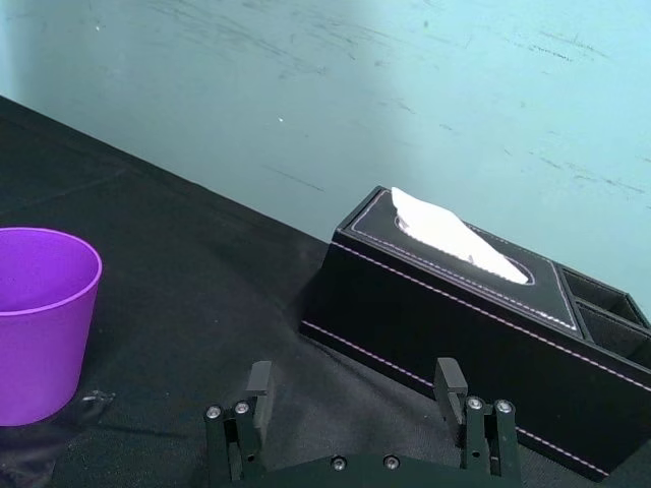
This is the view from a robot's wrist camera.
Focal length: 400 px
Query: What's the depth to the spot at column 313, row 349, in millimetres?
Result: About 300 millimetres.
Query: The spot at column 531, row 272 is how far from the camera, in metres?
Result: About 0.311 metres.
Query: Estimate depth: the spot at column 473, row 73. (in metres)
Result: About 0.563 metres.
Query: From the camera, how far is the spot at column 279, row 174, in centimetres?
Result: About 72.6 centimetres.
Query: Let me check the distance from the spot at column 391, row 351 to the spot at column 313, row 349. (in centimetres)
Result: About 5.7 centimetres.
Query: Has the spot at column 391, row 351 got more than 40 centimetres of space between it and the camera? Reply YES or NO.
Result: NO.
